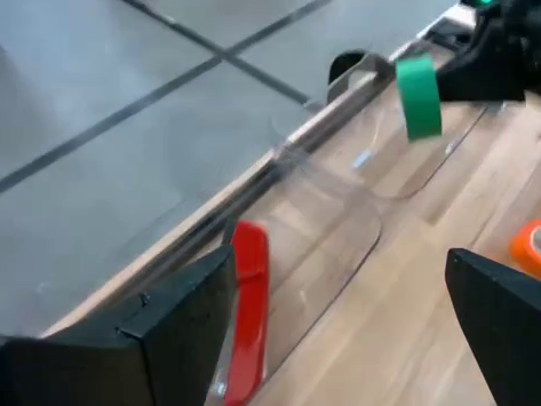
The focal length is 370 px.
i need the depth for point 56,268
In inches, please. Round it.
Approximately 55 inches.
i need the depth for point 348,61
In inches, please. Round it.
Approximately 22 inches.
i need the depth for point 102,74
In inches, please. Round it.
Approximately 83 inches.
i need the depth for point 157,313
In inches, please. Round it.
Approximately 3 inches.
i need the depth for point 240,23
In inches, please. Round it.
Approximately 94 inches.
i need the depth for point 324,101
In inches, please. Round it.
Approximately 21 inches.
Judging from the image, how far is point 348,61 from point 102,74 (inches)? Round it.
Estimated: 75 inches.
